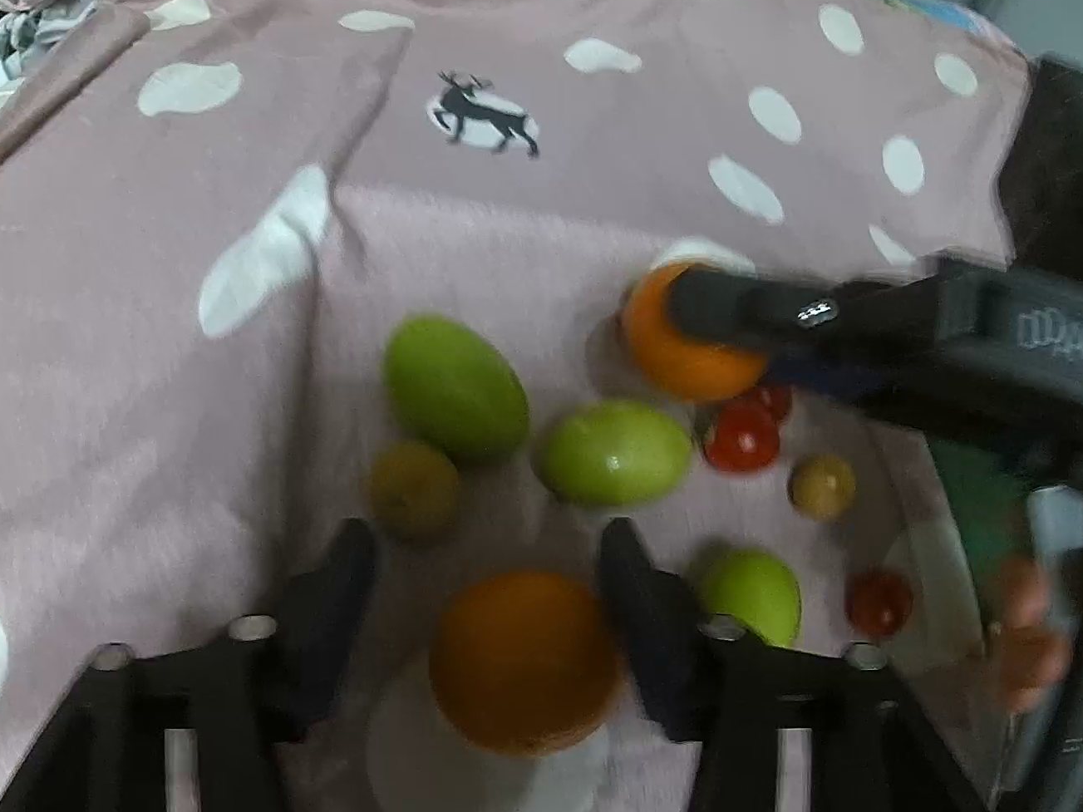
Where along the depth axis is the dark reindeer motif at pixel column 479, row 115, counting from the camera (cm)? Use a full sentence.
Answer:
The estimated depth of the dark reindeer motif at pixel column 479, row 115 from the camera is 27.6 cm.
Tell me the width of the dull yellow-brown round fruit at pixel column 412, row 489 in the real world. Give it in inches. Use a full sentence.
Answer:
A gripper closing on the dull yellow-brown round fruit at pixel column 412, row 489 needs an opening of about 1.0 in.
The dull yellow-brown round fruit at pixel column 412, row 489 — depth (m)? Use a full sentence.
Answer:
Looking through the camera, the dull yellow-brown round fruit at pixel column 412, row 489 is about 0.128 m away.
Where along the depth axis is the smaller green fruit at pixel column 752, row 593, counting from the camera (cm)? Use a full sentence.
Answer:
The smaller green fruit at pixel column 752, row 593 has a depth from the camera of 12.7 cm.
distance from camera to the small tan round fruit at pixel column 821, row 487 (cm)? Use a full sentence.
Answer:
From the lens, the small tan round fruit at pixel column 821, row 487 is about 17.0 cm away.
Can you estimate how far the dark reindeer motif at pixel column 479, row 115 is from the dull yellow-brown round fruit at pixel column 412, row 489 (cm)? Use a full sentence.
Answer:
The segment joining the dull yellow-brown round fruit at pixel column 412, row 489 and the dark reindeer motif at pixel column 479, row 115 has a length of 24.3 cm.
